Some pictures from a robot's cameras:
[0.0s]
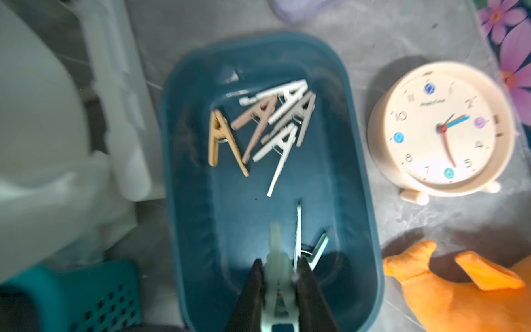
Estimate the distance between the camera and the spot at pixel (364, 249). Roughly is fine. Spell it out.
six inches
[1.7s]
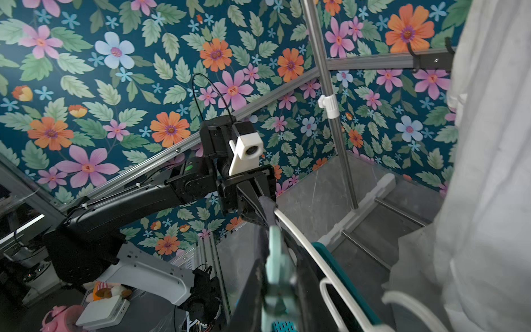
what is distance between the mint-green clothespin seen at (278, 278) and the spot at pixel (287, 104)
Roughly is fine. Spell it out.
thirty inches
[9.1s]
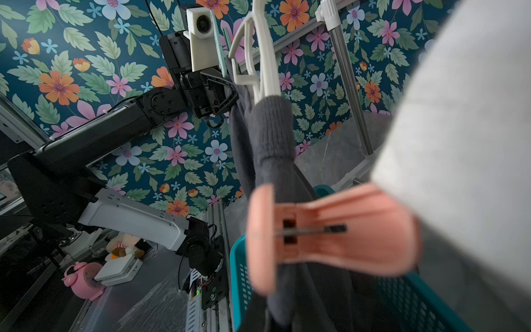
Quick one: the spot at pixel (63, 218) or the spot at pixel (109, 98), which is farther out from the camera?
the spot at pixel (109, 98)
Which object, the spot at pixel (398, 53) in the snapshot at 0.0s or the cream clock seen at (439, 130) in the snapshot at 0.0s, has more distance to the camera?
the spot at pixel (398, 53) in the snapshot at 0.0s
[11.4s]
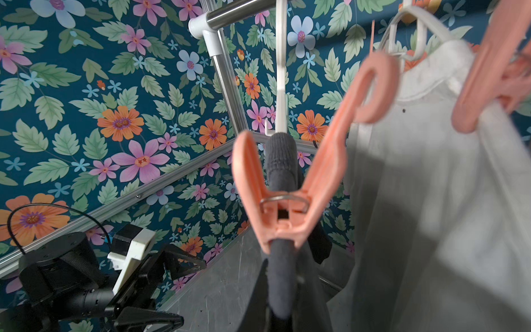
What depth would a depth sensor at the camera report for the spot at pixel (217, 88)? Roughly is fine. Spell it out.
twenty-nine inches
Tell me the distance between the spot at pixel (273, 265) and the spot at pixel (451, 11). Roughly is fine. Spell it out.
eighteen inches
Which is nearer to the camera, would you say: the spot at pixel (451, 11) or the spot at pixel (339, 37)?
the spot at pixel (451, 11)
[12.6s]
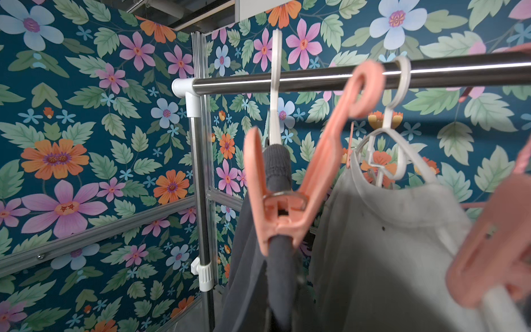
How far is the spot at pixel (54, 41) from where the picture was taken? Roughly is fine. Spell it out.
seventeen inches
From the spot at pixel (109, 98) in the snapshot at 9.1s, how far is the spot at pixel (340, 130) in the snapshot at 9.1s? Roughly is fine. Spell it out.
thirty-three inches
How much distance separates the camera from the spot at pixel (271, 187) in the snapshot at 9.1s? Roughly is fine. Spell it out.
three inches
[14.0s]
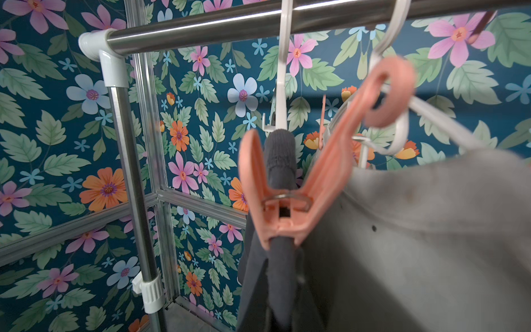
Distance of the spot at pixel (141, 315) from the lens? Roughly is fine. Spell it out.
twenty-eight inches
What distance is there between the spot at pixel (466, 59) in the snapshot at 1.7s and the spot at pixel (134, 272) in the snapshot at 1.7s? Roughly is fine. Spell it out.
thirty inches
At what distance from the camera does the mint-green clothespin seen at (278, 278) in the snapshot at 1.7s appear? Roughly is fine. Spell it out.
three inches
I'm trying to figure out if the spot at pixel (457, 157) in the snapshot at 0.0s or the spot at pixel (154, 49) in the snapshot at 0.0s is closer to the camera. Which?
the spot at pixel (457, 157) in the snapshot at 0.0s
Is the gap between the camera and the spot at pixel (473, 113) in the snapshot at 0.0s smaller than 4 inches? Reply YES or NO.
NO
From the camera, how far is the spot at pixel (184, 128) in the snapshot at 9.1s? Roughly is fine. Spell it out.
twenty-eight inches
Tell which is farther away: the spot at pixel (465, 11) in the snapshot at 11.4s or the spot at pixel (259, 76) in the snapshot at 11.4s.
the spot at pixel (259, 76) in the snapshot at 11.4s
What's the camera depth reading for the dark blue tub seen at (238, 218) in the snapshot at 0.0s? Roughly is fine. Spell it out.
nine inches
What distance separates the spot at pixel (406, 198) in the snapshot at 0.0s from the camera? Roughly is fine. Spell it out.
seven inches
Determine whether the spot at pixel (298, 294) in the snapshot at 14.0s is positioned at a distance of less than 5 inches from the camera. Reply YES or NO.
YES
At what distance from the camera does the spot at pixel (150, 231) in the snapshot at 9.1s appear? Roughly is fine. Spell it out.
eighteen inches
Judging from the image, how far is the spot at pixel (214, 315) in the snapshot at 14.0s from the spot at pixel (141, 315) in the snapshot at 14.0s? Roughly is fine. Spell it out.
ten inches
